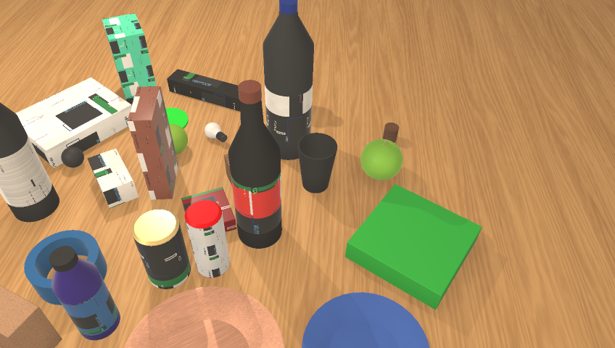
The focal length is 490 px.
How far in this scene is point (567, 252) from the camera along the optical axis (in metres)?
0.82

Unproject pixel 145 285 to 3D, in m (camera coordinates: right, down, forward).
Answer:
(-0.254, 0.174, 0.760)

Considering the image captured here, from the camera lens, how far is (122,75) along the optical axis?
1.01 metres

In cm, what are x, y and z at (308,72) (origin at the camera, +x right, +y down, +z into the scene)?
(0.2, -17.7, 84.2)

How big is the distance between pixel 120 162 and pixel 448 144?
649mm

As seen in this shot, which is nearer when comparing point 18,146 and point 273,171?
point 273,171

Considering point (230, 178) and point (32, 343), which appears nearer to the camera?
point (32, 343)

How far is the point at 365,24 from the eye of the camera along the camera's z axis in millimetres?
1362

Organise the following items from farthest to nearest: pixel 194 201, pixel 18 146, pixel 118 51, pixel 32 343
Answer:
pixel 118 51 → pixel 194 201 → pixel 18 146 → pixel 32 343

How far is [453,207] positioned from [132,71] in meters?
0.70

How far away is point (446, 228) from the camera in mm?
803

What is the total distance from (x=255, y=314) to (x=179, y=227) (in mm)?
170

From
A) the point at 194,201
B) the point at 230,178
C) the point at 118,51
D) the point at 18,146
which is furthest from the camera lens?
the point at 118,51

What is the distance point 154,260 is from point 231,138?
376mm

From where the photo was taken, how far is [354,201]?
89.4 cm

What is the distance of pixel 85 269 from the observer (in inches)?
24.42

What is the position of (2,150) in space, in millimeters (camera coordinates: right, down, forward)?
(-459, -35, 731)

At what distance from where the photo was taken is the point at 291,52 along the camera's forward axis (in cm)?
80.0

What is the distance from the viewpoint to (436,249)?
77.2 centimetres

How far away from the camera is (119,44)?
96.5 cm

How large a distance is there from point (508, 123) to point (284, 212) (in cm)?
55.1

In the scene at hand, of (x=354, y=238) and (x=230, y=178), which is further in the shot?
(x=230, y=178)

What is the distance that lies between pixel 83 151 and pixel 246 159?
0.47 metres
